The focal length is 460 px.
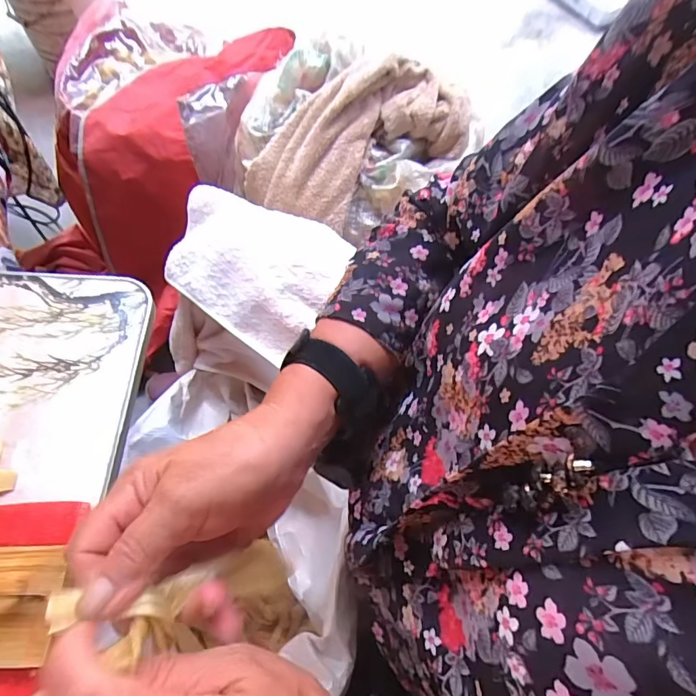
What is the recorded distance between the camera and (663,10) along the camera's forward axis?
0.176 m

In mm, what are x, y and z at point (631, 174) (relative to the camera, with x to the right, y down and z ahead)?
(110, -68, 180)

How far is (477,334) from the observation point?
0.750ft

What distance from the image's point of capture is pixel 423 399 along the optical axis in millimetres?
269

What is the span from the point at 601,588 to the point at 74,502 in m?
0.302

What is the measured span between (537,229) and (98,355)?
32.2 centimetres

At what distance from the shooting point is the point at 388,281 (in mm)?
297

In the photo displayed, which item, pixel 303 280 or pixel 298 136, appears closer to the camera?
pixel 303 280

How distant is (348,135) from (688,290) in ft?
1.507

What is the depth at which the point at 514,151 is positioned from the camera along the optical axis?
25.7 centimetres

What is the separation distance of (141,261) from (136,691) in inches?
26.52

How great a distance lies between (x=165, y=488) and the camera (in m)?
0.207

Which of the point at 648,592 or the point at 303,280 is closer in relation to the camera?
the point at 648,592

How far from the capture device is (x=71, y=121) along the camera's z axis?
2.170 feet

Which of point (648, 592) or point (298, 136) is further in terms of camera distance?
point (298, 136)

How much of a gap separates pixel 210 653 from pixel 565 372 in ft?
0.616

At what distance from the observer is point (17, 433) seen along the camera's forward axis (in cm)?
31.9

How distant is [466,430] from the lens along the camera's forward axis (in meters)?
0.229

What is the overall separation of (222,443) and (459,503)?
0.116 meters

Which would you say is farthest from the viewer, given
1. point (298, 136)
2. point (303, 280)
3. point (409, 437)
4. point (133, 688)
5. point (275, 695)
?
point (298, 136)

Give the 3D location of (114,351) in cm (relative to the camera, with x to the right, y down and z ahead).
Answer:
(-18.5, 0.2, 35.5)

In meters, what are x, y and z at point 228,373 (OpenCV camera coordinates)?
(-0.135, 0.028, 0.508)

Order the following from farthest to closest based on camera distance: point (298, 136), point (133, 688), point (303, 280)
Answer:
1. point (298, 136)
2. point (303, 280)
3. point (133, 688)
